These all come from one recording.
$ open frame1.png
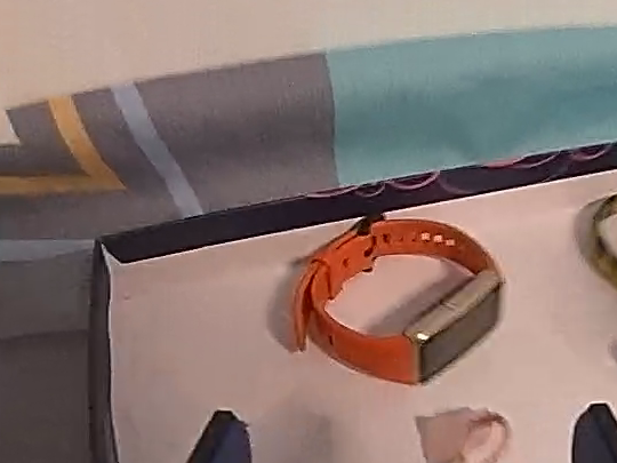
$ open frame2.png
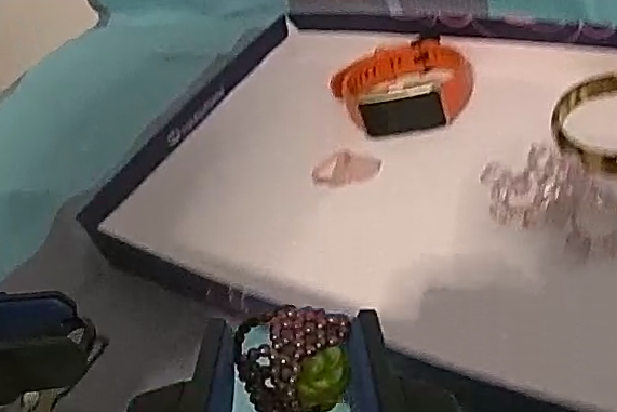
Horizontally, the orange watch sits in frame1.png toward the right.
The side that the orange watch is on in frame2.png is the right.
